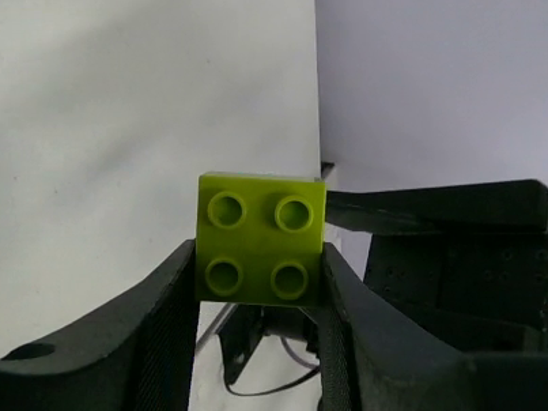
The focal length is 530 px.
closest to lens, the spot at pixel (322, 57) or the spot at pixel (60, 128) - The spot at pixel (60, 128)
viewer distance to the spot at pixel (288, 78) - 63.6 centimetres
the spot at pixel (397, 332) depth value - 8.5 centimetres
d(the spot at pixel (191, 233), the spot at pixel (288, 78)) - 25.6 centimetres
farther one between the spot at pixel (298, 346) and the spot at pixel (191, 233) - The spot at pixel (298, 346)
